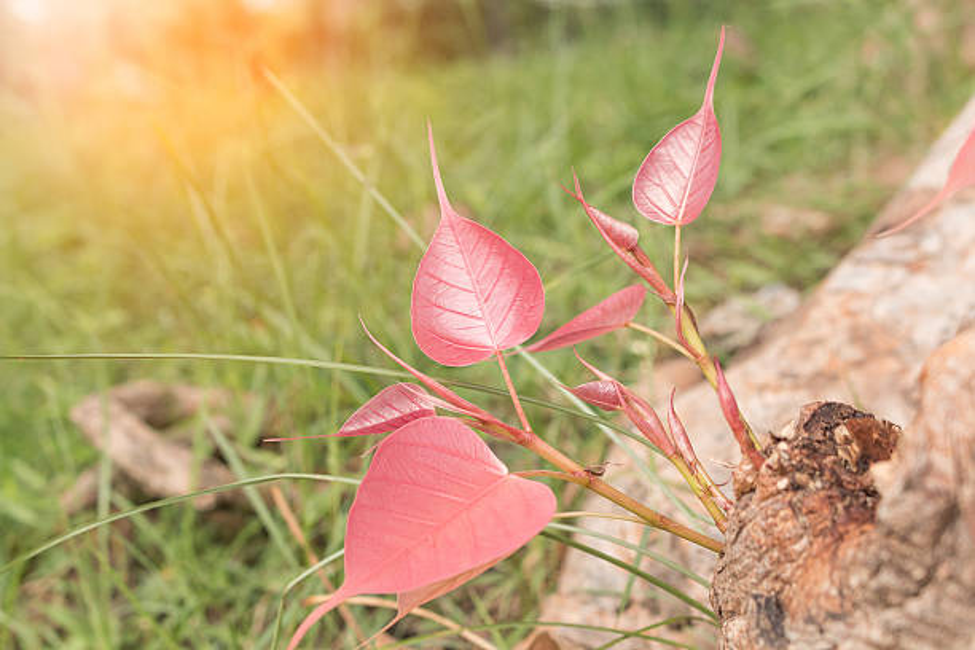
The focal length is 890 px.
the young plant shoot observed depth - 27.6 cm.
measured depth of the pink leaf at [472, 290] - 27.4 cm.
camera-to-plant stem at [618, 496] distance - 27.4 cm.
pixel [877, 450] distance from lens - 26.6 cm.
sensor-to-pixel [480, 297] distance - 27.4 cm.
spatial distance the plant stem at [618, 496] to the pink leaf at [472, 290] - 7.8 cm.
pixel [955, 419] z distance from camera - 22.7 cm.
